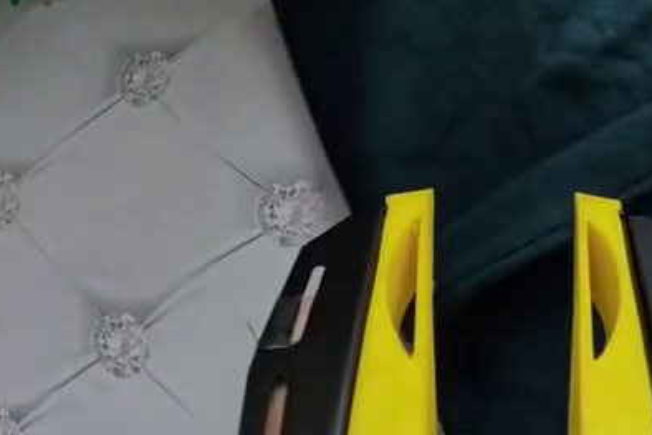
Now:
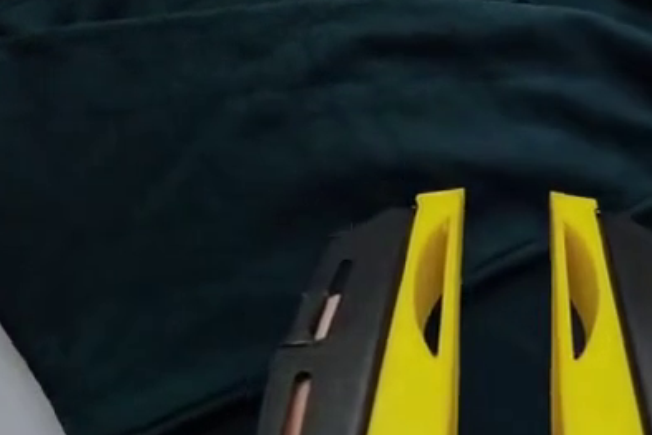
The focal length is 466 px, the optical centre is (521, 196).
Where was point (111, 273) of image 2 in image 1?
[561, 179]
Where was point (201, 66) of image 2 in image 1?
out of view
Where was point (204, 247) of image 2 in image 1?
[643, 188]
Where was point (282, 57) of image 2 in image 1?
out of view
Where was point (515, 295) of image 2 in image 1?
out of view
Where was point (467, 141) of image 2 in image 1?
out of view
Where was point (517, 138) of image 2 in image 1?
out of view
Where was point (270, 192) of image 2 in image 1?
out of view
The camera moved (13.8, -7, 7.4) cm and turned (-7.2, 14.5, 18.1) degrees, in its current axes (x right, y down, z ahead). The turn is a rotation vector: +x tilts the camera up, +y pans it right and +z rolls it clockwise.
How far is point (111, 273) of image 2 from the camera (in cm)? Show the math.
In image 1: (561, 179)
Lens distortion: too large to triangulate
Estimated depth ≈ 16.1 cm
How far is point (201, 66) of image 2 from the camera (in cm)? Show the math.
In image 1: out of view, so can't triangulate
Estimated depth ≈ 19.9 cm
